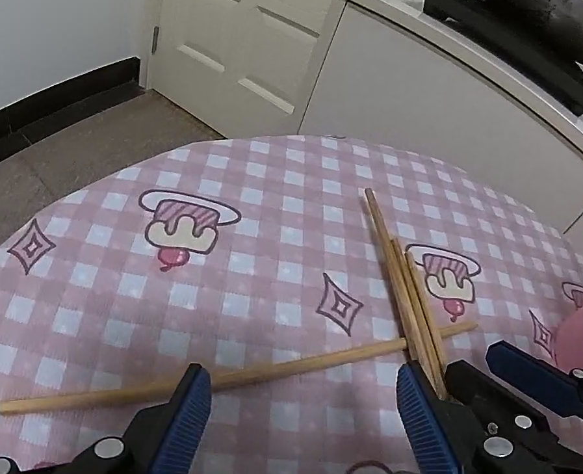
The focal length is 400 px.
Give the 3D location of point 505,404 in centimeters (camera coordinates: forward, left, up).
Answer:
(13.2, -8.4, -6.4)

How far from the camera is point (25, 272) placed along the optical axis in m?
0.15

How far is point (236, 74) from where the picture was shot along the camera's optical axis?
124.2 centimetres

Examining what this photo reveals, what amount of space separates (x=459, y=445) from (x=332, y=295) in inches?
4.83

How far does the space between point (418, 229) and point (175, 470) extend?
207 mm

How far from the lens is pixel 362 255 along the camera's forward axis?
217 millimetres

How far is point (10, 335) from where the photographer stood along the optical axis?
134 millimetres

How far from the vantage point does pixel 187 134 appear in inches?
54.45

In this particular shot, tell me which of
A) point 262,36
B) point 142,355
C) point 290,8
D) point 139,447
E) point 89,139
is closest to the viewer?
point 139,447

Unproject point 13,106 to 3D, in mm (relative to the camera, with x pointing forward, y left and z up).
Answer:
(1106, 969, 473)

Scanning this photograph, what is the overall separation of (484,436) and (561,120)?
40.8cm

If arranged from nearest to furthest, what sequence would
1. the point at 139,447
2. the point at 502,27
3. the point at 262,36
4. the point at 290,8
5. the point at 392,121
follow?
the point at 139,447 → the point at 502,27 → the point at 392,121 → the point at 290,8 → the point at 262,36

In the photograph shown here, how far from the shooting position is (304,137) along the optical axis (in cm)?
27.9

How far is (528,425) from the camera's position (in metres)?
0.12

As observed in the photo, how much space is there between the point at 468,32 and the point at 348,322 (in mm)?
442

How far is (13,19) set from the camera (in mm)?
907

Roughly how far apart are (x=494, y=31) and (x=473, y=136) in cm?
13.7

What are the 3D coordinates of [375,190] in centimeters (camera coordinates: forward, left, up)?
(25.9, -5.5, 3.1)

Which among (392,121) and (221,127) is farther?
(221,127)

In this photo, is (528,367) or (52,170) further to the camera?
(52,170)

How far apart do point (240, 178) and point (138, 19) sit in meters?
1.48

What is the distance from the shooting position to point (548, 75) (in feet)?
1.25

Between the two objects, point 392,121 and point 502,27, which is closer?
point 502,27
